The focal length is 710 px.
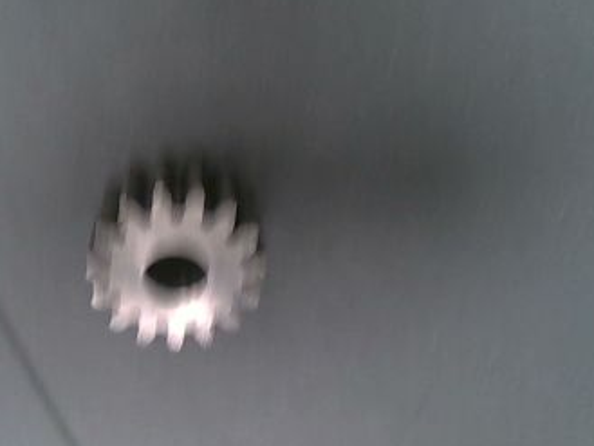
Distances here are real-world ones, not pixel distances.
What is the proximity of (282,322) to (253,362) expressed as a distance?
1.7cm

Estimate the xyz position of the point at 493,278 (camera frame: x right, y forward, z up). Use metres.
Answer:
(0.055, 0.203, -0.016)

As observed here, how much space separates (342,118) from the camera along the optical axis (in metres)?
0.172

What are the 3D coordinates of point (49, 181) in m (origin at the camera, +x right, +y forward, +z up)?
(-0.061, 0.168, 0.010)

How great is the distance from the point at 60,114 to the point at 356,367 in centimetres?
11.4

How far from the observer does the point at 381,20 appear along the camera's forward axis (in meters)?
0.161

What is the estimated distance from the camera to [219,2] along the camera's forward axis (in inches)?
6.03

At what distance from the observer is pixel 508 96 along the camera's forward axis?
0.175 m

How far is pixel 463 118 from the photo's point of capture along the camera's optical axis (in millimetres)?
176

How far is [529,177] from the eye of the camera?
0.188m

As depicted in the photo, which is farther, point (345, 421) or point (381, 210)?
point (345, 421)

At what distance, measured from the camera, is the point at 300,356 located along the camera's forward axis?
20.9 centimetres

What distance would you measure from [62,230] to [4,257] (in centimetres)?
1.8

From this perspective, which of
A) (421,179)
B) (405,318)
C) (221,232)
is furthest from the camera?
(405,318)

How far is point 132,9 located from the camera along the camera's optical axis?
0.151 metres

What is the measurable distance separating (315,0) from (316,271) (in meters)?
0.073

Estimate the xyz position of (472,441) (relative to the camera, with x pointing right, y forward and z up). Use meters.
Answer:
(0.057, 0.237, -0.072)

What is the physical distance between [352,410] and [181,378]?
56 millimetres

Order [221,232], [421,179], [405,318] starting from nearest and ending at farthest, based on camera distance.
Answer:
1. [221,232]
2. [421,179]
3. [405,318]

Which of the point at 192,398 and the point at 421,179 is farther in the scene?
the point at 192,398

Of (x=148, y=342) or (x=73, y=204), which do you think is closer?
(x=73, y=204)

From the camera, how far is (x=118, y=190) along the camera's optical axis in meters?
0.171
